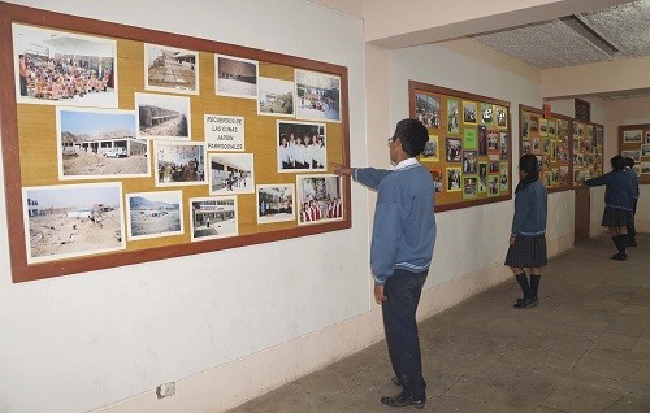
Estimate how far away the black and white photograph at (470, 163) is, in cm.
557.4
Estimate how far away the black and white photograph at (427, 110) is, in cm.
486.1
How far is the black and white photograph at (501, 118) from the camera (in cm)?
621.7
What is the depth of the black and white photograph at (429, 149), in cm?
491.0
